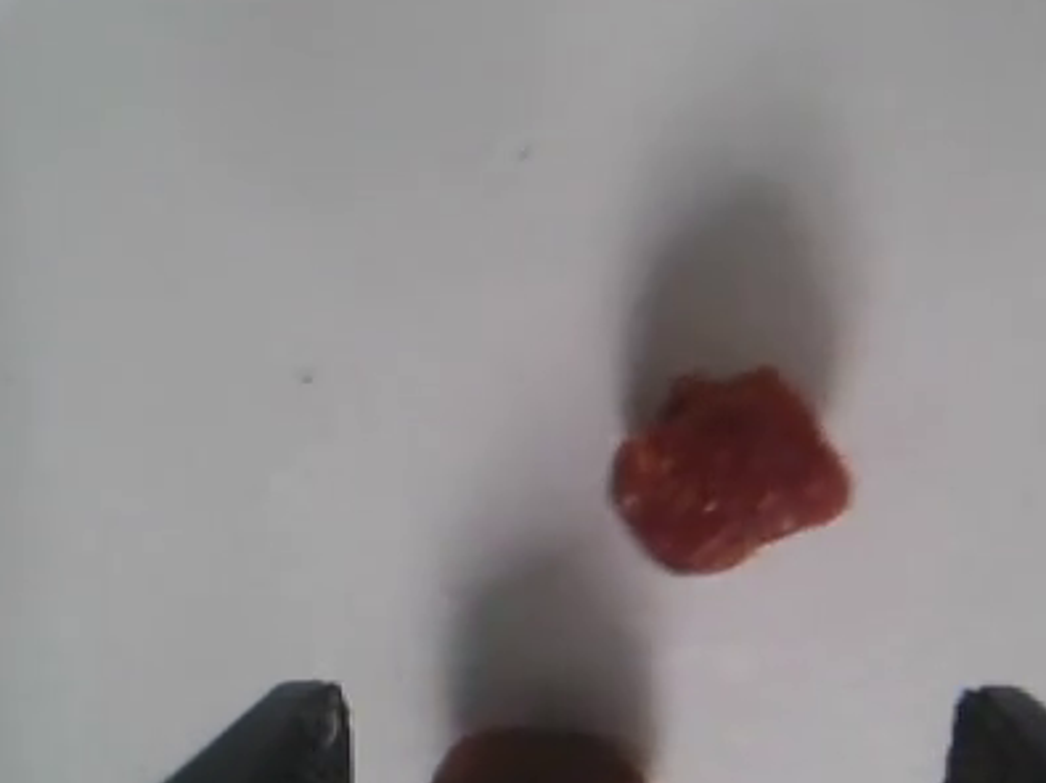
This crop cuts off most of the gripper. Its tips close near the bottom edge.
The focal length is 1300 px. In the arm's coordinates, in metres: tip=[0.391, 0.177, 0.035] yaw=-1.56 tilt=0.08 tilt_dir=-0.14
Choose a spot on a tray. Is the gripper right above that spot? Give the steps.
Tray: at (276, 191)
Where the gripper would land: (633, 552)
Offset right in the image: about -0.044 m
Offset up in the image: about 0.044 m
Image right, in the arm's axes = (cos(yaw), sin(yaw)) = (cos(-1.56), sin(-1.56)) = (0.011, -1.000)
Image up, in the arm's axes = (-sin(yaw), cos(yaw)) = (1.000, 0.011)
Move = offset right * image right + offset up * image up = -0.044 * (0.011, -1.000) + 0.044 * (1.000, 0.011) = (0.044, 0.044) m
New position = tip + move = (0.391, 0.177) + (0.044, 0.044) = (0.435, 0.221) m
Length of the move = sqrt(0.044^2 + 0.044^2) = 0.062 m
Lined up (within 0.02 m)? 0.062 >= 0.02, so no
